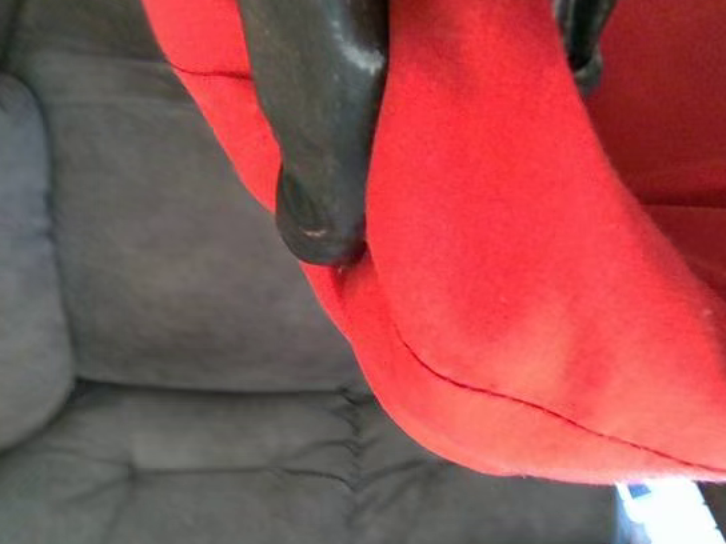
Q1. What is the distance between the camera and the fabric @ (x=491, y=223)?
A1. 57 millimetres

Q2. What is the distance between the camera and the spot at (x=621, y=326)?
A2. 61 millimetres

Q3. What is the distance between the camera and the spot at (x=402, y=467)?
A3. 995 millimetres

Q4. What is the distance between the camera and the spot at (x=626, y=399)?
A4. 64 millimetres

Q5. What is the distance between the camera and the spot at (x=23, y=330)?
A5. 563 millimetres

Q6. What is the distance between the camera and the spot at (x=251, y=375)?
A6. 833 millimetres

